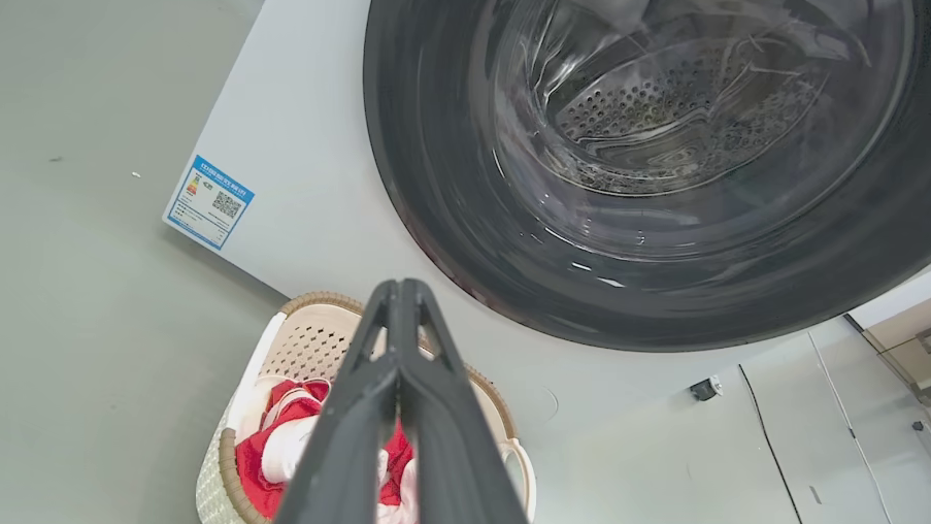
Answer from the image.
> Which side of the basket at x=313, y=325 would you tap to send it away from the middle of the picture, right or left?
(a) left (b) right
(b)
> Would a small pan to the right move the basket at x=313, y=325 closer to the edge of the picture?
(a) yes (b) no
(a)
